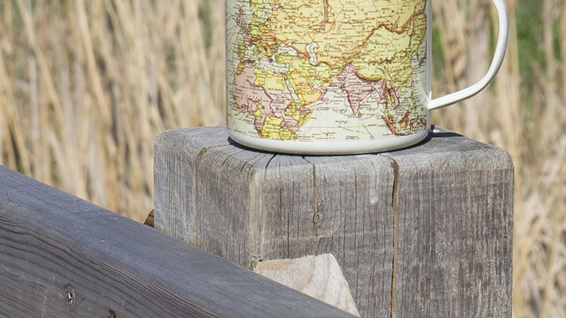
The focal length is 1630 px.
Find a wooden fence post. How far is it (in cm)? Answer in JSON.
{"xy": [366, 224], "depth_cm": 61.2}
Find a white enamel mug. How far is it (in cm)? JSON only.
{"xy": [336, 37], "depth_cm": 63.4}
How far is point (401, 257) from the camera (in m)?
0.616
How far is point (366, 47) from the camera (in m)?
0.639
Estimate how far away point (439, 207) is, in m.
0.622
